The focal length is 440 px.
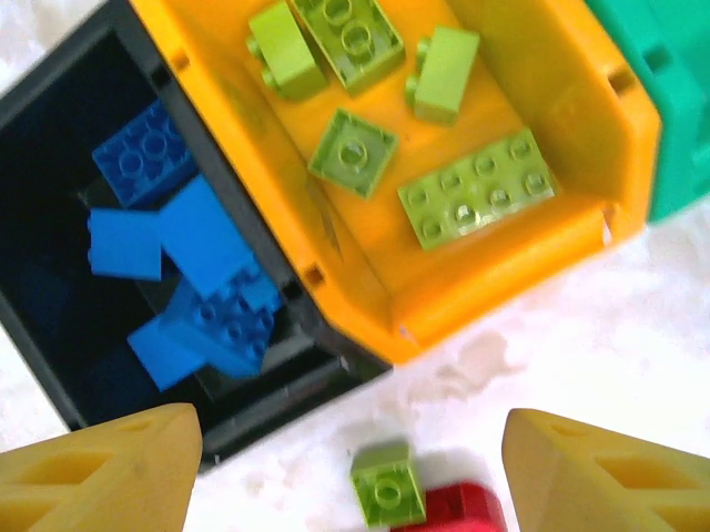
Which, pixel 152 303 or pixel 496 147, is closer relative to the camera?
pixel 496 147

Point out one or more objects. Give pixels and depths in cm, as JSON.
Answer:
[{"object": "loose lime brick", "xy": [388, 482], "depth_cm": 22.0}, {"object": "orange bin", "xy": [499, 277], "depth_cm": 17.8}, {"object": "black bin", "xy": [50, 288], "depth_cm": 19.6}]

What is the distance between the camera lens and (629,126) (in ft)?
0.43

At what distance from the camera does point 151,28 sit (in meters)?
0.15

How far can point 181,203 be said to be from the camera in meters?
0.17

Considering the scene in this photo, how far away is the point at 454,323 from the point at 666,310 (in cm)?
11.0

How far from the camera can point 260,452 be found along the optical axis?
10.00 inches

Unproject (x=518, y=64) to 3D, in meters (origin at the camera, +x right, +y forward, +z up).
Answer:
(0.067, 0.171, 0.081)

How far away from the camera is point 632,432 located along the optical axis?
219 mm

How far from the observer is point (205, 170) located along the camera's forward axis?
0.506ft

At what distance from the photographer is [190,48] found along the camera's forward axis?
5.90 inches

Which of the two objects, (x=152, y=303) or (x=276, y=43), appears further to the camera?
(x=152, y=303)

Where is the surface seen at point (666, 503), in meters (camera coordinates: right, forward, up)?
(0.043, 0.058, -0.031)

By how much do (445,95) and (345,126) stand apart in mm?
47

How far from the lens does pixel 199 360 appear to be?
212 mm

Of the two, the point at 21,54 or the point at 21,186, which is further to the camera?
the point at 21,54

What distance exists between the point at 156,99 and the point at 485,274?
174mm

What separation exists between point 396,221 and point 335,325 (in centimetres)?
8.1
